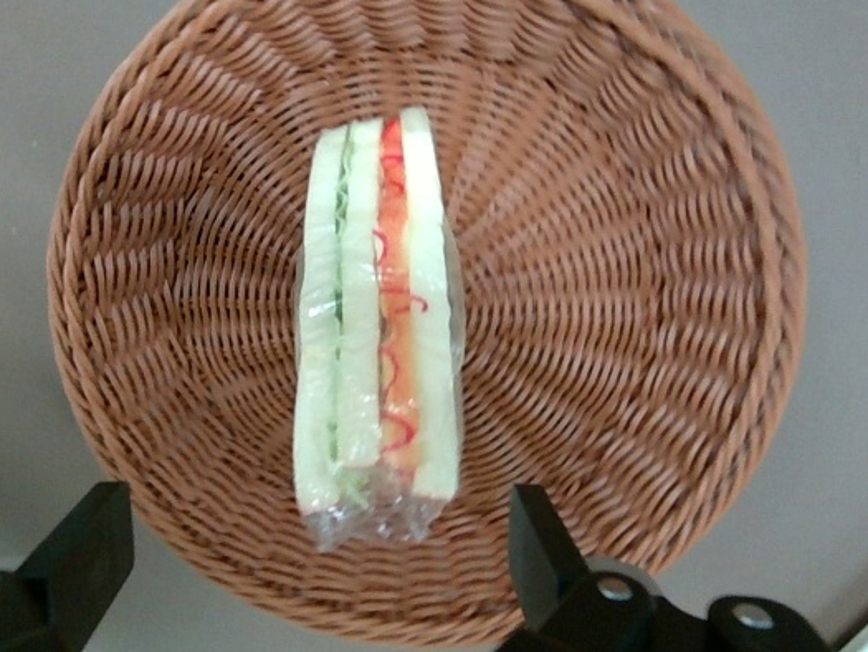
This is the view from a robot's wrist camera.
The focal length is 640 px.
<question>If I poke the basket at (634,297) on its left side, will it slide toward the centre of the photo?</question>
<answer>No.</answer>
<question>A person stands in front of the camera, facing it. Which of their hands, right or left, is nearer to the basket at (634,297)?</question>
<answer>Left.</answer>
